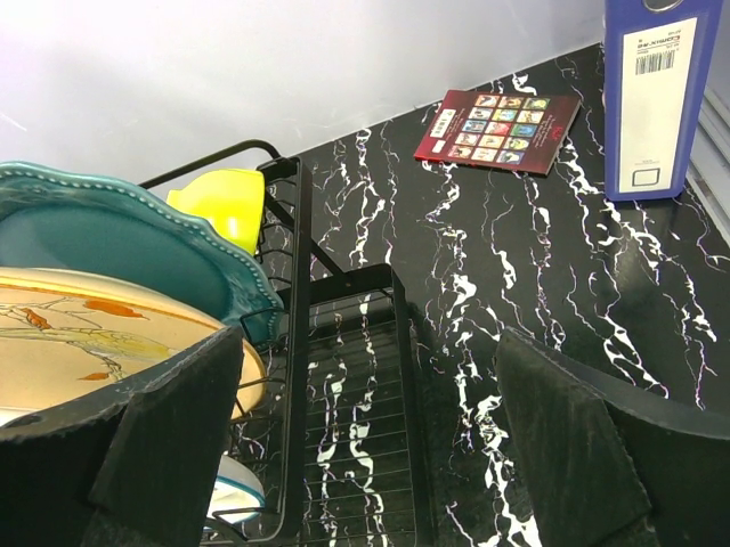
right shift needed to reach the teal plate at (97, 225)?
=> No
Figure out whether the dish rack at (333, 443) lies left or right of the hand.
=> My answer: left.
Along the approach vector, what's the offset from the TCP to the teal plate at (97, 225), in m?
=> 0.090 m along the approach axis.
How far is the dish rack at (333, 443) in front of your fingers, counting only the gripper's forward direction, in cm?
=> 9.3 cm or so.
